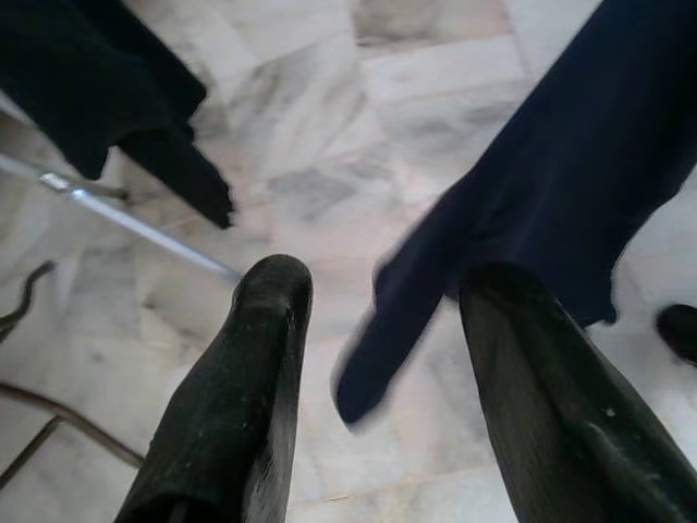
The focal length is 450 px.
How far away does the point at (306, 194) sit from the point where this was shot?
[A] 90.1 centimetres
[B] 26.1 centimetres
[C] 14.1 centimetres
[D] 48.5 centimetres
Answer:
A
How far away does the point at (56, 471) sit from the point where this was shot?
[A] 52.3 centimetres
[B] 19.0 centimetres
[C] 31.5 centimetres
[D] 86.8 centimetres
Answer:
D
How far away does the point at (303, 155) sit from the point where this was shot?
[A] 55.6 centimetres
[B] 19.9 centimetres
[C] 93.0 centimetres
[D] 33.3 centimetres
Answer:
C
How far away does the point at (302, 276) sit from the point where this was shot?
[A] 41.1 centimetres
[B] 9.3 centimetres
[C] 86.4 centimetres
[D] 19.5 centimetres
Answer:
B
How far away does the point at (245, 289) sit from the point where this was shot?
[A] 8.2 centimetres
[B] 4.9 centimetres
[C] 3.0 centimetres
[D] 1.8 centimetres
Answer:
A
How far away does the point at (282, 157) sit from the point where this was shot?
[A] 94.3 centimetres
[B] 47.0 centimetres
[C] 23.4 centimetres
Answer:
A
